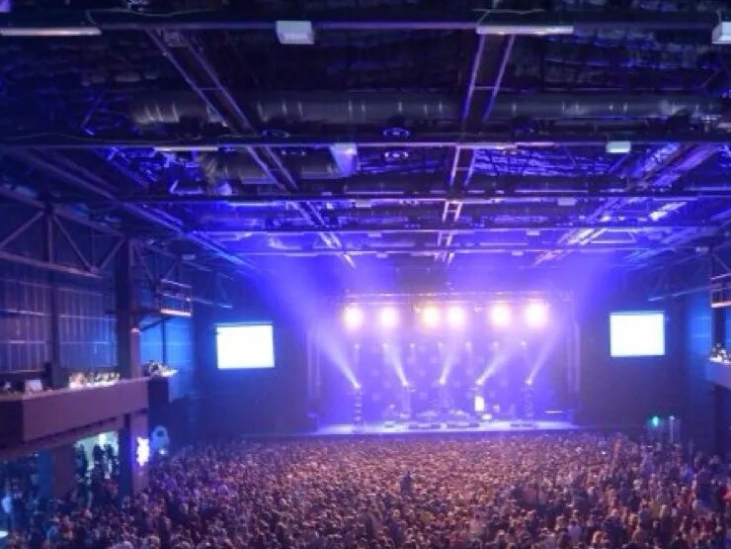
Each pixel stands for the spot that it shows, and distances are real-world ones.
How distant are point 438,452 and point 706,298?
10.8 meters

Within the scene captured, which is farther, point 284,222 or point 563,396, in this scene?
point 563,396

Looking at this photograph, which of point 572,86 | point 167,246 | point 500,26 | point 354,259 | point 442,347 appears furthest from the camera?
point 442,347

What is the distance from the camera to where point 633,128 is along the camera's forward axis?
31.2 feet

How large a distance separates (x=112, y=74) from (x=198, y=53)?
292cm

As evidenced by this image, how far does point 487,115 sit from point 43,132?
18.1 ft

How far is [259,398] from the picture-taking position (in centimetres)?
2902

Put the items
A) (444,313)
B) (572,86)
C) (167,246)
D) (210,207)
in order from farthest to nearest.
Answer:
(444,313)
(167,246)
(210,207)
(572,86)

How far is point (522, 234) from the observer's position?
2046 centimetres

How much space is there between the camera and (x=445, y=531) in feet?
37.5

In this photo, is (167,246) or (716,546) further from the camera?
(167,246)

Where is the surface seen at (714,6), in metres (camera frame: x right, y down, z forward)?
(2.62, -1.98, 5.70)

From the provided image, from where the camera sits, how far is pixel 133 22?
224 inches

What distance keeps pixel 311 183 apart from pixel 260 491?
677 centimetres

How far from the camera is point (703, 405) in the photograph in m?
25.0

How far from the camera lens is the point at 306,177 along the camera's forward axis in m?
12.2

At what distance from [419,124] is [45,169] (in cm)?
519

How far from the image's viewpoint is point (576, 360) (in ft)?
96.6

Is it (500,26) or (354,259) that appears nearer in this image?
(500,26)

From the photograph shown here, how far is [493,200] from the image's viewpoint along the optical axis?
43.8 feet

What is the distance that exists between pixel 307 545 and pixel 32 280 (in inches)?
309

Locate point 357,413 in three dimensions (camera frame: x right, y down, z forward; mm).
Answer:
(-309, 6461, 34662)

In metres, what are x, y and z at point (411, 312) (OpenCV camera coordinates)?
(1.97, 1.60, 31.20)
